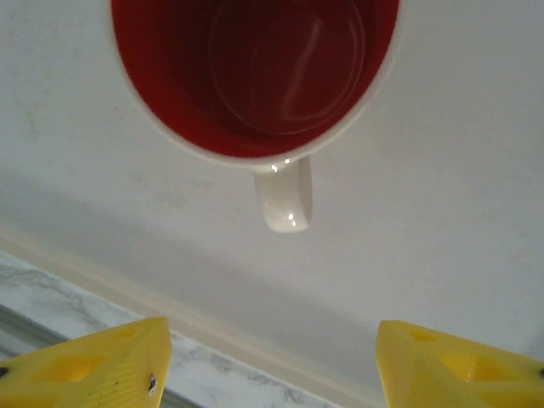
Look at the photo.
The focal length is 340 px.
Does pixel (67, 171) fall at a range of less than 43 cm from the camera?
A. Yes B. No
A
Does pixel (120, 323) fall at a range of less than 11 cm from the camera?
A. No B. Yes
A
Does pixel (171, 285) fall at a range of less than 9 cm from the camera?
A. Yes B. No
B
